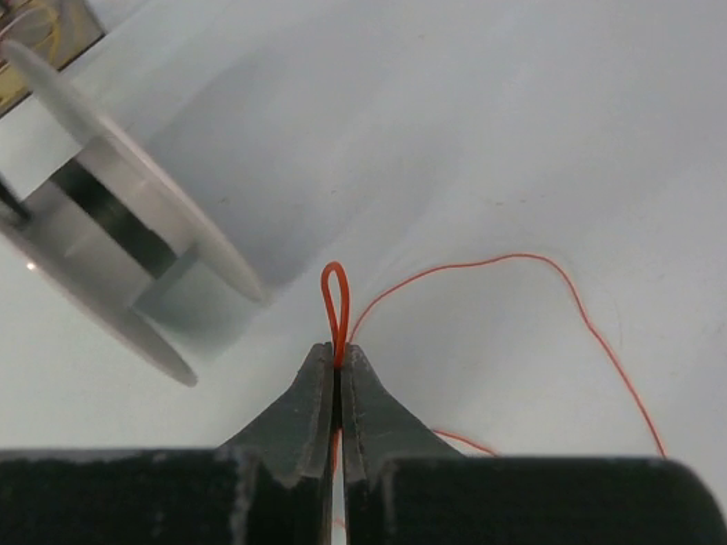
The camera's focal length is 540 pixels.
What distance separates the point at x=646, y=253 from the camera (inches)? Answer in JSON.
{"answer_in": 16.5}
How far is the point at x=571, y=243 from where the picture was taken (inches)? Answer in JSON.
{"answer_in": 16.5}
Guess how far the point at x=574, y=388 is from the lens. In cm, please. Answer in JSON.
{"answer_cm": 39.0}
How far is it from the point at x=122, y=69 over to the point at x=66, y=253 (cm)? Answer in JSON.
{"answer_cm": 24.7}
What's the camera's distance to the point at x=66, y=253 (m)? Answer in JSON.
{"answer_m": 0.272}
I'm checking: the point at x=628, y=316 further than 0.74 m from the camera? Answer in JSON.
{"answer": false}
